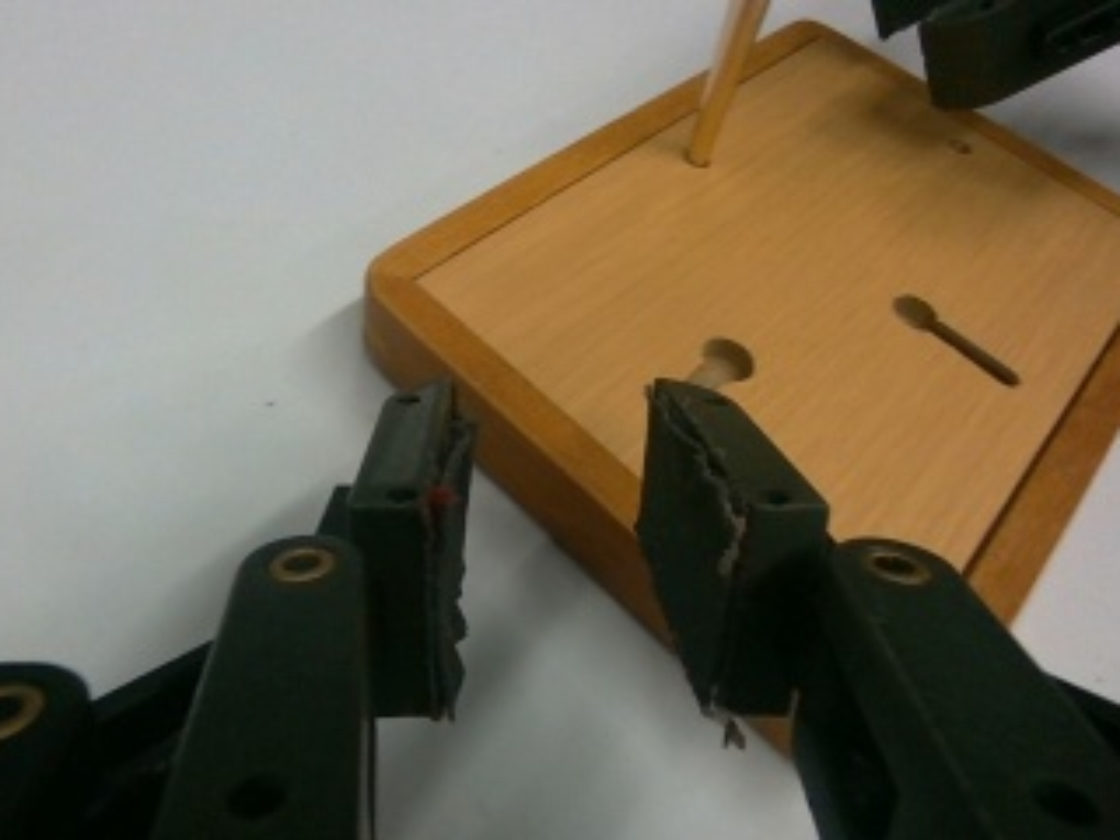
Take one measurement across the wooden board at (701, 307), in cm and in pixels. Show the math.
Real size ≈ 11.9 cm
Edge pixels: (497, 187), (1064, 521)
Size in pixels = √((1064 - 497)² + (521 - 187)²) = 658 px
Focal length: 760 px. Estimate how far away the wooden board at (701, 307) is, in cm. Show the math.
Distance = focal length × real size / size in pixels = 760 × 11.9 / 658 = 13.7 cm
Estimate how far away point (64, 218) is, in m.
0.162
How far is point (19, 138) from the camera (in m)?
0.173
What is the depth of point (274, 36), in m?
0.209
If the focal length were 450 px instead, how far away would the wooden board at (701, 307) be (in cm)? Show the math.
Distance = focal length × real size / size in pixels = 450 × 11.9 / 658 = 8.1 cm
